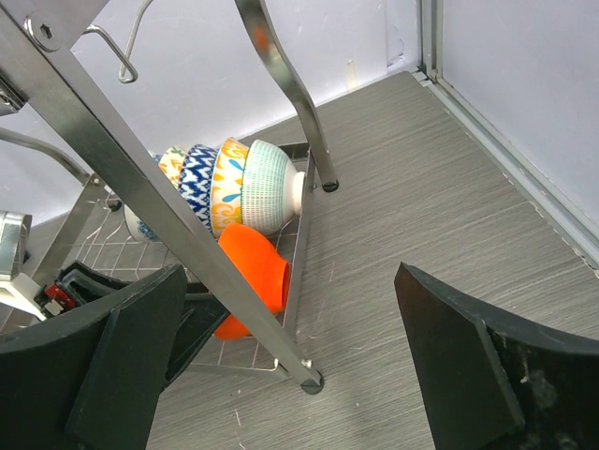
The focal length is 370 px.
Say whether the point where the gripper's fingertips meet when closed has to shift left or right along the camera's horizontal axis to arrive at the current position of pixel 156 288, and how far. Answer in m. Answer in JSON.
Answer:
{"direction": "left", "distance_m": 0.044}

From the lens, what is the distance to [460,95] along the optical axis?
591 mm

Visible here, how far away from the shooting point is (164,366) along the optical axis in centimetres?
12.8

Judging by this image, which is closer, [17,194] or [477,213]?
[477,213]

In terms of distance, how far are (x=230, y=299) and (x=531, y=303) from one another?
295mm

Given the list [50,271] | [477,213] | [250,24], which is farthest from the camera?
[50,271]

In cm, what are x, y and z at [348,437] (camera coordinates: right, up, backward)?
(4.8, -18.6, -32.7)

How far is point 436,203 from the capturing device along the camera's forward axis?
442 millimetres

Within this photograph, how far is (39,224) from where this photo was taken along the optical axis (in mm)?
673

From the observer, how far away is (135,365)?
10.5cm

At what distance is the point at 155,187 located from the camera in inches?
5.54

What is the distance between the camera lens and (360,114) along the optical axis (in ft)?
1.900

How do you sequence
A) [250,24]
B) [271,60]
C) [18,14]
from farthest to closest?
[271,60]
[250,24]
[18,14]

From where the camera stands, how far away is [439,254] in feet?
1.321

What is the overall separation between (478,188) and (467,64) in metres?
0.229

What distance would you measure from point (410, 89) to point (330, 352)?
42.7cm

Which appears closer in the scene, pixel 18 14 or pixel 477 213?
pixel 18 14

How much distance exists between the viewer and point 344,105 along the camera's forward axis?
0.605 meters

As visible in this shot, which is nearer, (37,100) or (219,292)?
(37,100)

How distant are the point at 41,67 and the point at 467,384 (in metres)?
0.144

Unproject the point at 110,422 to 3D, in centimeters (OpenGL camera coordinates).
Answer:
(-4.6, -4.9, -9.2)

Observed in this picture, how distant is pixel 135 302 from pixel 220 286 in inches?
3.75

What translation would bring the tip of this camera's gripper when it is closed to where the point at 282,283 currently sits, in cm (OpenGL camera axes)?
(-0.9, -3.1, -18.5)

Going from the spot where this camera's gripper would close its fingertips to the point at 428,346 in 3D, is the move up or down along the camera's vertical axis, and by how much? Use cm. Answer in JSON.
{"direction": "down", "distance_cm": 1.9}

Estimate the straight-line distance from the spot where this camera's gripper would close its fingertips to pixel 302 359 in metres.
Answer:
0.187

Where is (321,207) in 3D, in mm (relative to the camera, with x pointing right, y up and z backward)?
(36, 29, -491)

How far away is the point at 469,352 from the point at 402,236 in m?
0.352
